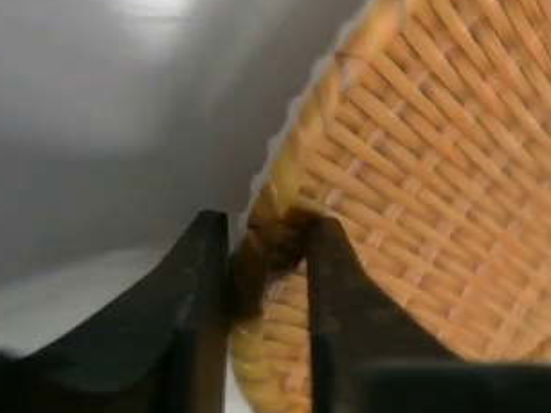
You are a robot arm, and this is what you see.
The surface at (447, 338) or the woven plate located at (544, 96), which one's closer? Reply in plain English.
I'd say the surface at (447, 338).

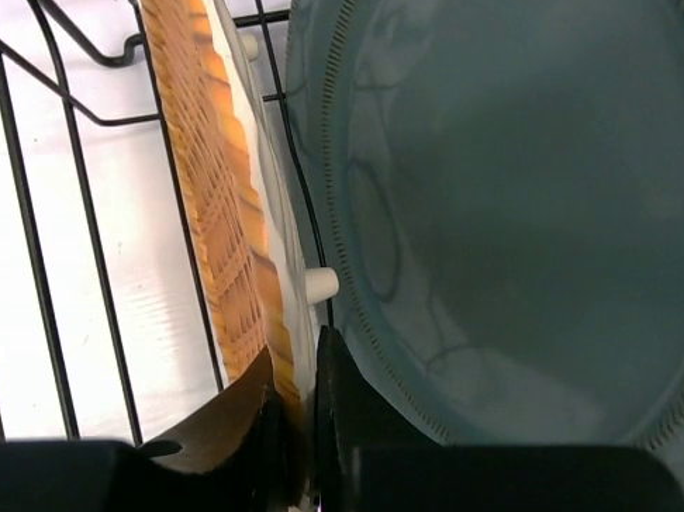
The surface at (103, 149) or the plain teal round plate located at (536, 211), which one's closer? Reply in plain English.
I'd say the plain teal round plate located at (536, 211).

